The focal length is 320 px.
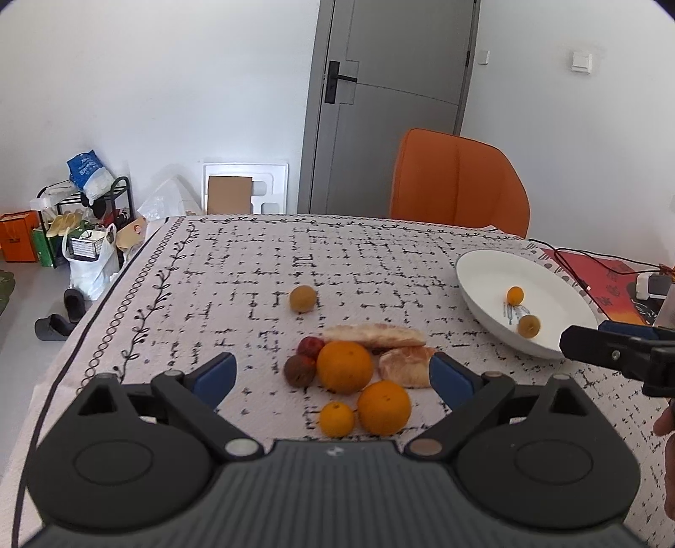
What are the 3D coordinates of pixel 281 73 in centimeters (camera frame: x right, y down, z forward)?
(-27.3, -104.9, 132.0)

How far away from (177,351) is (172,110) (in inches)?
63.69

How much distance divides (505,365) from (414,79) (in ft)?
5.423

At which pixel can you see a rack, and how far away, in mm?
[122, 181], 1425 mm

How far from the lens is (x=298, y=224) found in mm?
478

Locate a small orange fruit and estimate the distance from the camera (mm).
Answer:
(515, 295), 344 mm

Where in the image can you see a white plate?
(485, 279)

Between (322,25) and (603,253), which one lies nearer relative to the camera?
(603,253)

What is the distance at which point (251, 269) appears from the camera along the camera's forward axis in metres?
0.356

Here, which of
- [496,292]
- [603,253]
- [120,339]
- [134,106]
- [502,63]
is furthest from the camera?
[134,106]

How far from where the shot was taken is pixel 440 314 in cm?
32.8

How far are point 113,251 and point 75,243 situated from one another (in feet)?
0.755

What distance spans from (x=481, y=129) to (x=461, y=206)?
911 mm

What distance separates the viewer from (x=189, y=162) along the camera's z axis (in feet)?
4.898

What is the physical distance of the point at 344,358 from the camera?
22.1cm

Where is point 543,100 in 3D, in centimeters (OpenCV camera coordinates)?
(86.3, -75.1, 92.6)

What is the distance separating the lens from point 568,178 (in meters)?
0.885

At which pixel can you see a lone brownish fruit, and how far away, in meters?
(303, 299), 0.295 meters

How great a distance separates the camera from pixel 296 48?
1.252m

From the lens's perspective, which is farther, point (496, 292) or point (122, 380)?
point (496, 292)

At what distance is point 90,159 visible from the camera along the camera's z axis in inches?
49.21

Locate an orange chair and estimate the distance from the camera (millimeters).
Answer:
(459, 181), 813 millimeters
